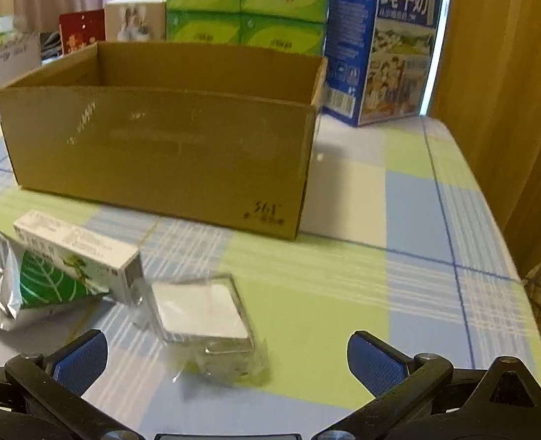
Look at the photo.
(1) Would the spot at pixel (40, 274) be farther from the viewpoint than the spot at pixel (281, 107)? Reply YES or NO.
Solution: NO.
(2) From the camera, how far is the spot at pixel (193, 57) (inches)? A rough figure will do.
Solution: Looks like 18 inches.
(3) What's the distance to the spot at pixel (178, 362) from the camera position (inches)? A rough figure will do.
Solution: Close to 9 inches.
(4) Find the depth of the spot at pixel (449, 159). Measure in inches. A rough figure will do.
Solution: The camera is 21 inches from the spot at pixel (449, 159).
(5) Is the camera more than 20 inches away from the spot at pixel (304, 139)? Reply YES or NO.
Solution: NO.
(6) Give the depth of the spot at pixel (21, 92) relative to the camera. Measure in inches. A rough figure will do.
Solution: It's 11 inches away.
